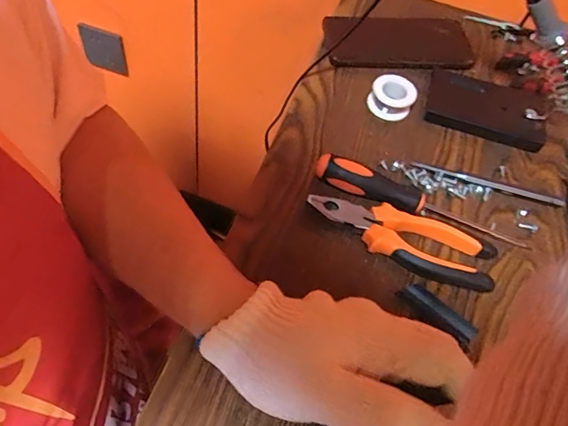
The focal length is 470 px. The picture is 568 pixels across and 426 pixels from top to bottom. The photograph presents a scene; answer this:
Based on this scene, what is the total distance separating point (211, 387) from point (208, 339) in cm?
7.2

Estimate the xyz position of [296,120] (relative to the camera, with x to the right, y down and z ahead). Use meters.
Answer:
(0.011, -0.089, 0.453)

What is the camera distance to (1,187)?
0.211 meters

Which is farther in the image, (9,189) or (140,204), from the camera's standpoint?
(140,204)

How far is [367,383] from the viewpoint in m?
0.241

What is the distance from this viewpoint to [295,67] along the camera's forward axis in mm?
817

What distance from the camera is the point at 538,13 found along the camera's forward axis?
1.258 feet

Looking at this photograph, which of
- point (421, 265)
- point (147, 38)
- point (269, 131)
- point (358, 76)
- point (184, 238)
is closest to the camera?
point (184, 238)

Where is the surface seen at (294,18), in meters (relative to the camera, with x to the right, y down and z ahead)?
(0.016, -0.308, 0.744)

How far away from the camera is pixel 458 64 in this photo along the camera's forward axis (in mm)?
507

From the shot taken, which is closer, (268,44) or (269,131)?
(269,131)

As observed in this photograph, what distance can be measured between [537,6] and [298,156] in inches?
8.60

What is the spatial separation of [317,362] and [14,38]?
236mm

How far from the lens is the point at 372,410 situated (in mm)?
231

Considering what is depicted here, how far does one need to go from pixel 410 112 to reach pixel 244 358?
316 millimetres

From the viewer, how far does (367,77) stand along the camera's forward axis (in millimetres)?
494

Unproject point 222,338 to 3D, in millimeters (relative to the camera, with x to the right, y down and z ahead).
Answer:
(-35, 71, 262)

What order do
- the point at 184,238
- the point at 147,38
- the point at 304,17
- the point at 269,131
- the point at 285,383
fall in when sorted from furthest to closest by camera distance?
1. the point at 147,38
2. the point at 304,17
3. the point at 269,131
4. the point at 184,238
5. the point at 285,383

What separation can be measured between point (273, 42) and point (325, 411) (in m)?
0.684

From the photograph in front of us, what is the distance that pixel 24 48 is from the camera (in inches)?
9.89

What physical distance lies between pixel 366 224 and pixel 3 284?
0.266 m

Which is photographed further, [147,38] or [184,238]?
[147,38]

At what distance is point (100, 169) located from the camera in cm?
31.6
